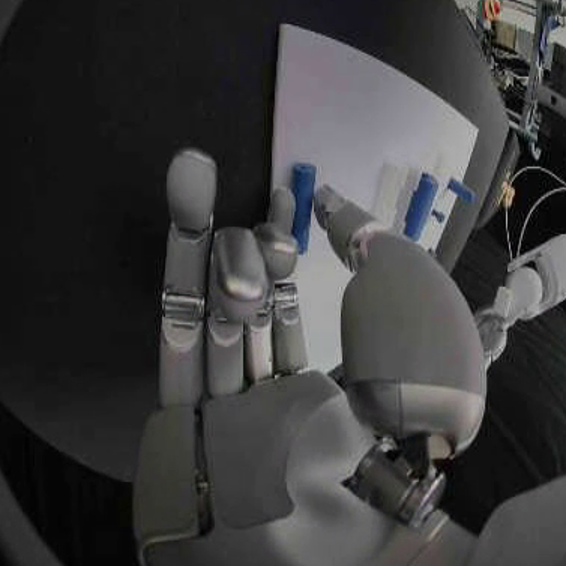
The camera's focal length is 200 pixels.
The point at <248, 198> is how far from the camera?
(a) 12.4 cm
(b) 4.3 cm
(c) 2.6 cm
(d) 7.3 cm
(a) 12.4 cm
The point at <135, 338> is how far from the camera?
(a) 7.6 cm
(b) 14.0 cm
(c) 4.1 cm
(b) 14.0 cm
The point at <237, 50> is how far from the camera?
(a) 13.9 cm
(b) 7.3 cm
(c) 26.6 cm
(b) 7.3 cm
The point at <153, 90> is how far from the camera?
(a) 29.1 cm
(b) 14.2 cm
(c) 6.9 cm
(c) 6.9 cm
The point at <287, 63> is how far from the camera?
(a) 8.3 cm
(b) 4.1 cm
(a) 8.3 cm
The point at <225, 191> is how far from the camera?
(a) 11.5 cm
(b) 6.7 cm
(a) 11.5 cm
